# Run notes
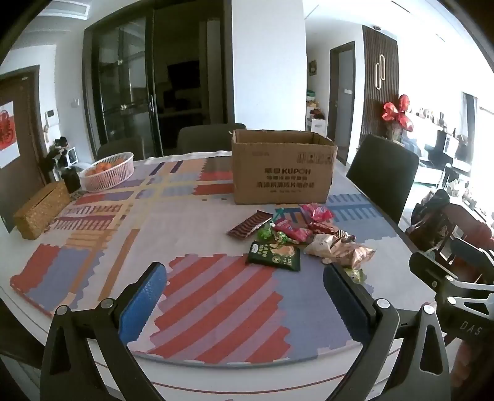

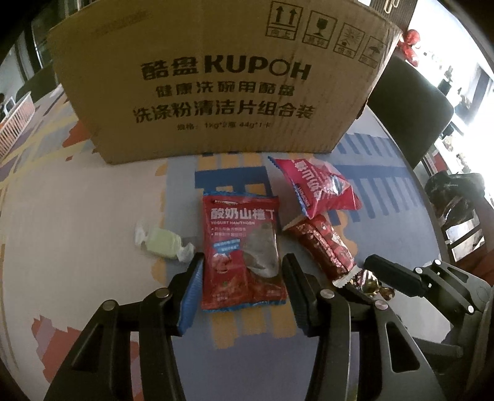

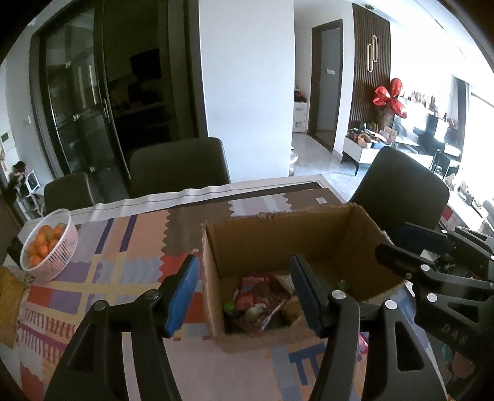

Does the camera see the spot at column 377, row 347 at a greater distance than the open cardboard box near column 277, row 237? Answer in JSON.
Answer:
{"answer": false}
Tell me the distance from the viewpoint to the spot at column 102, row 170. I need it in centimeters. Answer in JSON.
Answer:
{"answer_cm": 131.0}
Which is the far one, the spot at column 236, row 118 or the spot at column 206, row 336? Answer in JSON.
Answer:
{"answer": "spot at column 236, row 118"}
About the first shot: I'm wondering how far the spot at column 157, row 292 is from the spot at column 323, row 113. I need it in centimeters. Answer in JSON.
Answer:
{"answer_cm": 409.2}
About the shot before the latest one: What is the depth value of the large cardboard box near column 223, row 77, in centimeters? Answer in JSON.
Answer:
{"answer_cm": 9.4}
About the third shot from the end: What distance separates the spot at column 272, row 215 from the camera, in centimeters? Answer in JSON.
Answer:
{"answer_cm": 39.0}
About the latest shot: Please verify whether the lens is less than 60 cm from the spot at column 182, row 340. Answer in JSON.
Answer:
{"answer": true}
